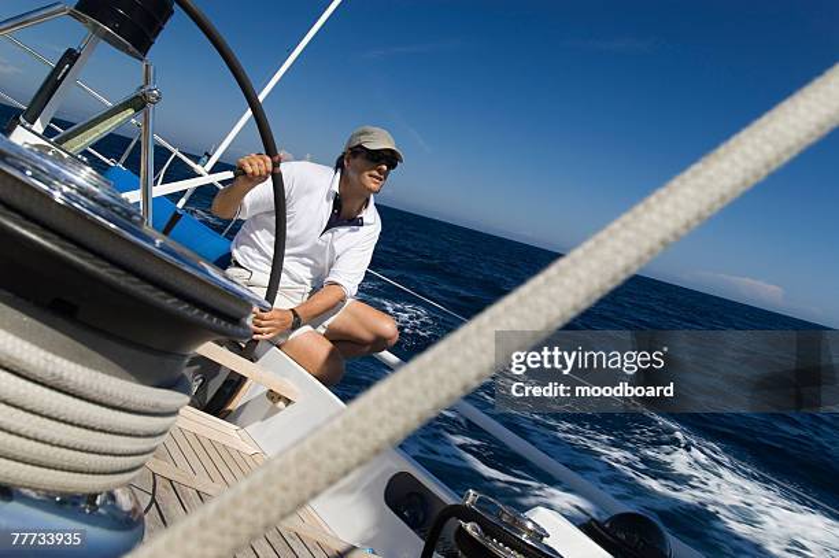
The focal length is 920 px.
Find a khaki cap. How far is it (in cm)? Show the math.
Pixel: (373, 140)
Endpoints: (350, 136), (398, 148)
Size in pixels = √((398 - 350)² + (148 - 136)²) = 49 px
Real size ≈ 19.0 cm
Depth = focal length · real size / size in pixels = 920 · 19.0 / 49 = 356.7 cm
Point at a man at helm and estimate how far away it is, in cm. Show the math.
Pixel: (314, 250)
Endpoints: (314, 165), (325, 384)
Size in pixels = √((325 - 314)² + (384 - 165)²) = 219 px
Real size ≈ 85.7 cm
Depth = focal length · real size / size in pixels = 920 · 85.7 / 219 = 360.0 cm
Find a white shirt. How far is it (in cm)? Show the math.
Pixel: (306, 232)
Endpoints: (241, 203), (369, 259)
Size in pixels = √((369 - 241)² + (259 - 203)²) = 140 px
Real size ≈ 54.4 cm
Depth = focal length · real size / size in pixels = 920 · 54.4 / 140 = 357.5 cm
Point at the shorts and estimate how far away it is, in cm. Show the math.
Pixel: (285, 300)
Endpoints: (226, 269), (328, 324)
Size in pixels = √((328 - 226)² + (324 - 269)²) = 116 px
Real size ≈ 45.2 cm
Depth = focal length · real size / size in pixels = 920 · 45.2 / 116 = 358.5 cm
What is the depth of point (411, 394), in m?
1.359
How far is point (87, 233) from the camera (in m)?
1.589
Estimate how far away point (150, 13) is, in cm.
190.8
